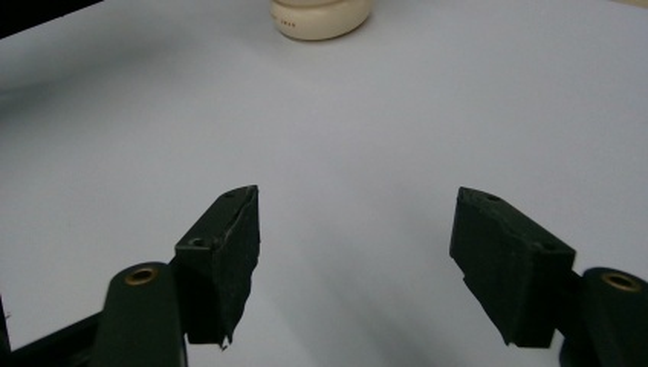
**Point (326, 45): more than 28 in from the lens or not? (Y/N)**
N

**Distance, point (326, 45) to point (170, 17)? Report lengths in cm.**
21.7 cm

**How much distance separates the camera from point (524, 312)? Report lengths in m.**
0.071 m

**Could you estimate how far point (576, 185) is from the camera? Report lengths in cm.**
18.6 cm

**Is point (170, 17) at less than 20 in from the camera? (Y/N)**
Y

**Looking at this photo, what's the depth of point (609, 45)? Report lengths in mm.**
255 mm

